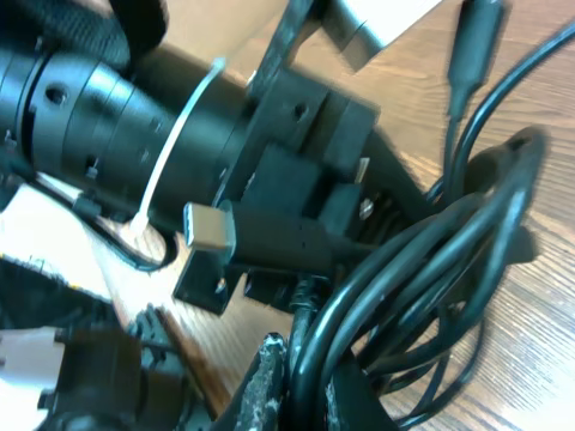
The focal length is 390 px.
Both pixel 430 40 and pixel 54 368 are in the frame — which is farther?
pixel 430 40

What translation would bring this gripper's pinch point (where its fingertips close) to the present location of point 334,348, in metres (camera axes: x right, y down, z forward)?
(0.003, -0.006, -0.014)

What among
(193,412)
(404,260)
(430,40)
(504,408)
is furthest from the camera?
(430,40)

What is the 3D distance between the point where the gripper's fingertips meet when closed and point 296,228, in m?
0.032

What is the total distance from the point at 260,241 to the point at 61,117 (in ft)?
0.224

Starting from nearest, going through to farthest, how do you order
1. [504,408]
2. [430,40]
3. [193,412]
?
1. [504,408]
2. [193,412]
3. [430,40]

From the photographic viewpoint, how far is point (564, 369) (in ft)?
0.933

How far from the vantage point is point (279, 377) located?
0.072m

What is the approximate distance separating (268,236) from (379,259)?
27 mm

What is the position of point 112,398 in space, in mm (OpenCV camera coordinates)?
(-138, 145, 318)

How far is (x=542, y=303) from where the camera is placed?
12.41 inches

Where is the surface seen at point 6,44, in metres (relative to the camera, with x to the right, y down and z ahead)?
(-0.076, -0.046, 0.110)

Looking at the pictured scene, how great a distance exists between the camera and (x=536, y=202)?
14.22 inches

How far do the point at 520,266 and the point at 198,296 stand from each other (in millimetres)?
338

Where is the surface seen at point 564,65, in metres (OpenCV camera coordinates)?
(0.324, -0.176, 0.425)

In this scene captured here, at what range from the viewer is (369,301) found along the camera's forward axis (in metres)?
0.086

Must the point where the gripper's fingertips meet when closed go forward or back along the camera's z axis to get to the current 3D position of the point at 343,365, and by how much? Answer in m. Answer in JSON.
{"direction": "back", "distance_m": 0.019}

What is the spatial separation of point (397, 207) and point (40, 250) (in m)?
3.041

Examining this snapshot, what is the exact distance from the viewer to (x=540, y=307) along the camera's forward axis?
1.032ft

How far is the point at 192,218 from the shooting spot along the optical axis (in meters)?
0.090

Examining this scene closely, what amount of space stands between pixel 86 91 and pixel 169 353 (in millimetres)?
410

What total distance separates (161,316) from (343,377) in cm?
50.0

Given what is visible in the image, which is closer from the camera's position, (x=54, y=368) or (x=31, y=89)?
(x=31, y=89)

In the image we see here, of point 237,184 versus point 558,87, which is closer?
point 237,184

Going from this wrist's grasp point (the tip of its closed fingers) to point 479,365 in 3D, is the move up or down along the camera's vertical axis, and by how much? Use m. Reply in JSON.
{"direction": "down", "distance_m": 0.093}

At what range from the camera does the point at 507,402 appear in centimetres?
29.3

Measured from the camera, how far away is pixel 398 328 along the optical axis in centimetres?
9.9
